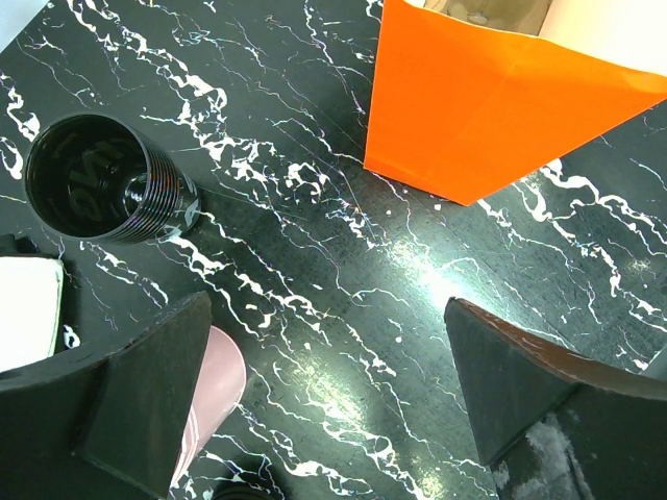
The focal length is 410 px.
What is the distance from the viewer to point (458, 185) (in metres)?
0.34

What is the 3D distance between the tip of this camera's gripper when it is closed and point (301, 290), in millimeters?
260

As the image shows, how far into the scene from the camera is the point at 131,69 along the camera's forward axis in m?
0.42

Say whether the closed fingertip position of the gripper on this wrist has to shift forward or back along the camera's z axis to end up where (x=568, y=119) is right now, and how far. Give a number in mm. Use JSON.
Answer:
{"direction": "forward", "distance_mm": 30}

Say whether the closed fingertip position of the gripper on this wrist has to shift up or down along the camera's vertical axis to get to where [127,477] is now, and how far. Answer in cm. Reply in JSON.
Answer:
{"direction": "down", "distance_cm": 3.0}

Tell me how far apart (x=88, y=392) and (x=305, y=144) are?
0.36 meters

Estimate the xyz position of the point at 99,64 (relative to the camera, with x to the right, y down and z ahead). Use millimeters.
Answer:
(-246, -199, 420)

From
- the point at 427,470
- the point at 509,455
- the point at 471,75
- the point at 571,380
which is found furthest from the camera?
the point at 427,470

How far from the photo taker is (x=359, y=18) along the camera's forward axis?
1.356 feet

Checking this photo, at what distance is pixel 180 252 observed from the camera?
0.41 m

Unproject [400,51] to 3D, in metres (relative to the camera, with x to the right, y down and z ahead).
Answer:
(0.029, -0.089, 0.178)

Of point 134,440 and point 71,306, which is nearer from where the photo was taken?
point 134,440

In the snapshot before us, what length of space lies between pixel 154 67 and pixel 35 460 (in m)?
0.44

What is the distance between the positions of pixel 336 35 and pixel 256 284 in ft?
0.88

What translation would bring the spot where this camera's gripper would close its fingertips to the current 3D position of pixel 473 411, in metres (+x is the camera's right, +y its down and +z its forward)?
(0.044, 0.029, -0.027)

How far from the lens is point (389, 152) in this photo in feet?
1.07

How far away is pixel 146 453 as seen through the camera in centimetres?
9.8

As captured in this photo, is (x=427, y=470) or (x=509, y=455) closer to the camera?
(x=509, y=455)

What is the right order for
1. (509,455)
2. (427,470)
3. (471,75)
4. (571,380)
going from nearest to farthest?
(571,380)
(509,455)
(471,75)
(427,470)

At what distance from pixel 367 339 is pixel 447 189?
6.43 inches

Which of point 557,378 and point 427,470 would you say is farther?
point 427,470

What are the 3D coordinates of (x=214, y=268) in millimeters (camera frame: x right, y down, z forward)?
(-122, 15, 410)

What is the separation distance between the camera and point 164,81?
0.42 m

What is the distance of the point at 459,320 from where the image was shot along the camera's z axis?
5.42 inches

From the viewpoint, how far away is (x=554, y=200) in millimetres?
402

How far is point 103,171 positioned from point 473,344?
336 mm

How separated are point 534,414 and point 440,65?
145 millimetres
